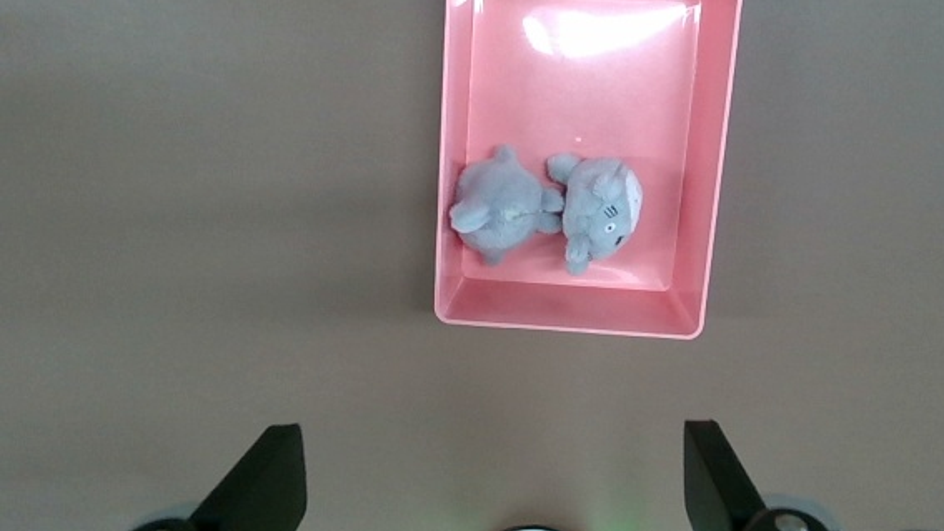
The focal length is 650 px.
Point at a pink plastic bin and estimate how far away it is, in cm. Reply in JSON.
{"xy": [586, 55], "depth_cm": 62.7}
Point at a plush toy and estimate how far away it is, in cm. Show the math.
Location: (605, 195)
Endpoints: (590, 158), (609, 253)
Size in the image = sqrt((609 - 590)^2 + (253 - 158)^2) = 97 px
Real size ≈ 8.9 cm
Depth = focal length * real size / size in the image = 650 * 8.9 / 97 = 59.6 cm
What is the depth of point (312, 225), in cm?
66.8
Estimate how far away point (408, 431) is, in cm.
71.1
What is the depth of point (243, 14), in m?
0.626
